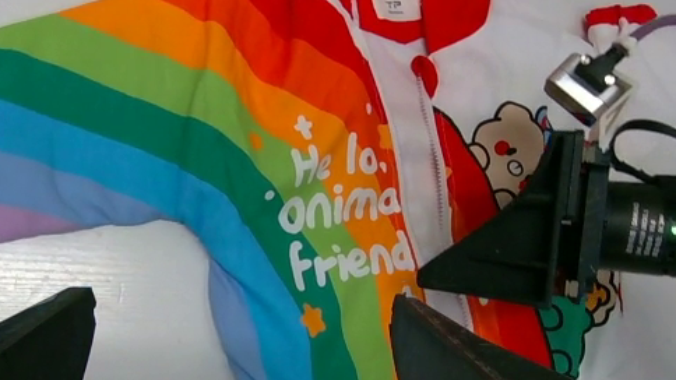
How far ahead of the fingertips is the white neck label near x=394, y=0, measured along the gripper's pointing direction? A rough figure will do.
36 centimetres.
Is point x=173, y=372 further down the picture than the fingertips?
Yes.
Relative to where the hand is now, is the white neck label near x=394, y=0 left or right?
Right.
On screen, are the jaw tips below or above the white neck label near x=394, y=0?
Below.
